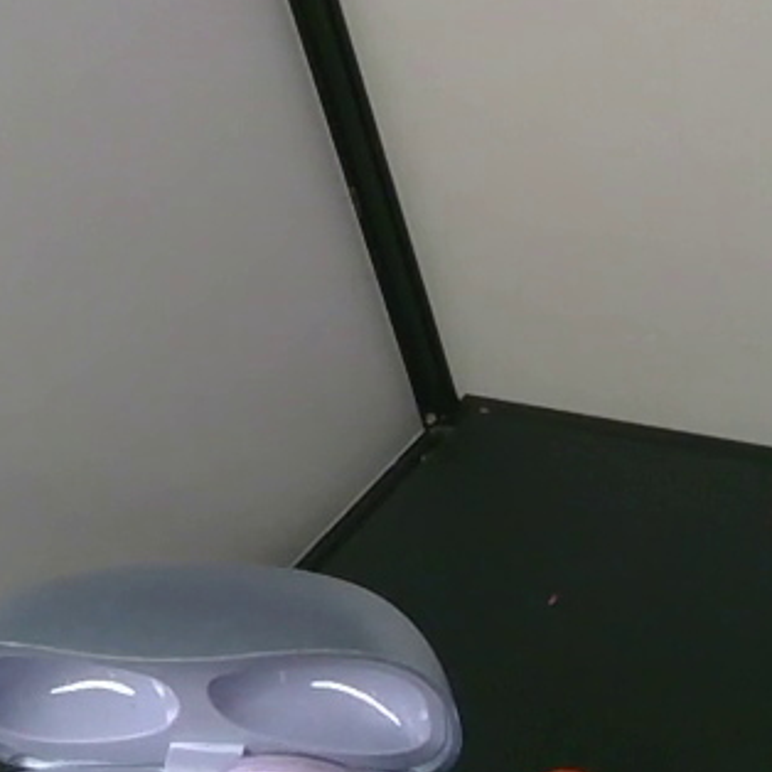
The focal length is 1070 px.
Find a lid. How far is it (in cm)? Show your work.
Pixel: (143, 667)
Edges: (192, 756), (195, 567)
Size in the image = √((195 - 192)² + (756 - 567)²) = 189 px
Physical size ≈ 2.1 cm
Distance = focal length × physical size / size in the image = 1070 × 2.1 / 189 = 11.9 cm
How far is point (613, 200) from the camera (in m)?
0.778
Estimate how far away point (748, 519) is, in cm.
74.6
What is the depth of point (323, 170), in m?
0.897
